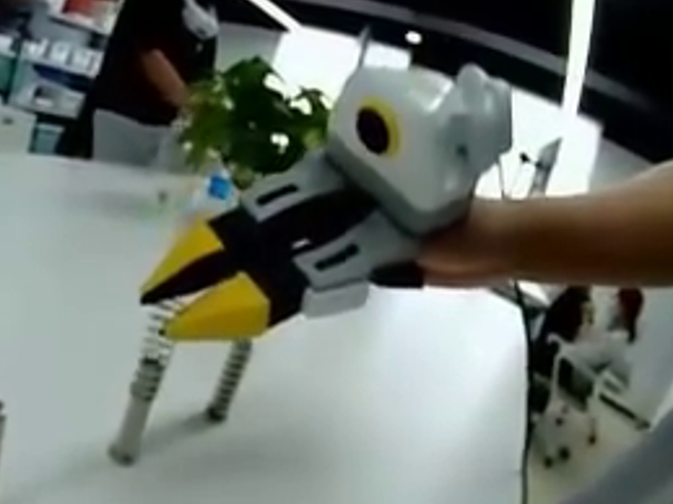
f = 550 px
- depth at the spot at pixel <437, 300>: 1208 millimeters
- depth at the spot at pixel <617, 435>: 4083 millimeters
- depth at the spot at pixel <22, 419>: 247 millimeters
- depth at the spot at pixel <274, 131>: 938 millimeters
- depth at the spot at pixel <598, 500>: 334 millimeters
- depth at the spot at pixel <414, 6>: 4890 millimeters
